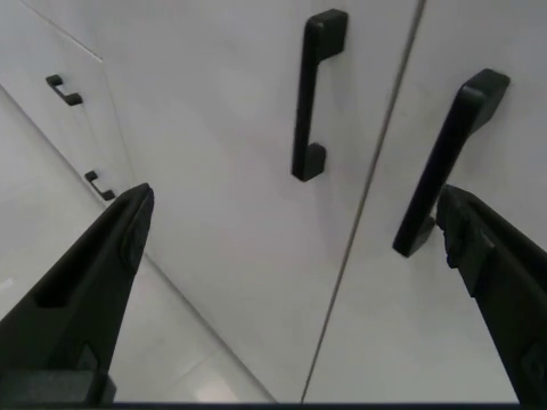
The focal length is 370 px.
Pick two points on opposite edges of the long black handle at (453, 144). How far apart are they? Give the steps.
Actual span ≈ 9.6 cm
Edge pixels: (396, 250), (493, 70)
Apparent span = √((493 - 396)² + (250 - 70)²) = 204 px
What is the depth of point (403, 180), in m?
0.20
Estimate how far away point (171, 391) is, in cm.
68.1
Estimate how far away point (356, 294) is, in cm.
28.5
